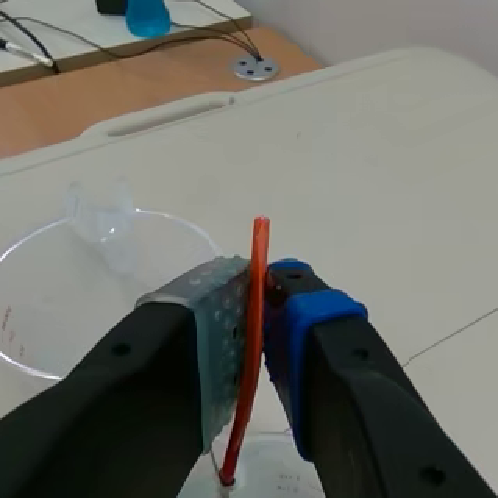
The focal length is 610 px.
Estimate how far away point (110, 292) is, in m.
0.35
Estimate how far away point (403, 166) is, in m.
0.45
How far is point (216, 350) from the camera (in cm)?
11.0
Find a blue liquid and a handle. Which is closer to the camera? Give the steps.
Blue liquid: at (147, 16), depth: about 96.2 cm
Handle: at (150, 117), depth: about 47.8 cm
Comparison: 47.8 < 96.2
Closer to the camera: handle
